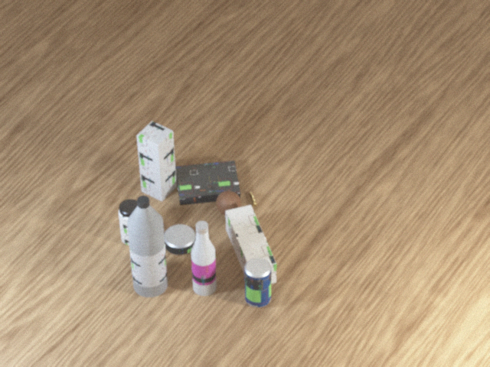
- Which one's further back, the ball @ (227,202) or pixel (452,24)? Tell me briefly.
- Pixel (452,24), I'd say.
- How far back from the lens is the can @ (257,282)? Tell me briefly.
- 3.65 metres from the camera.
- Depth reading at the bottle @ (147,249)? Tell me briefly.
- Looks like 3.62 metres.
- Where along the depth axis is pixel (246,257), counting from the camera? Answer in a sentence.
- Pixel (246,257) sits about 3.75 metres away.
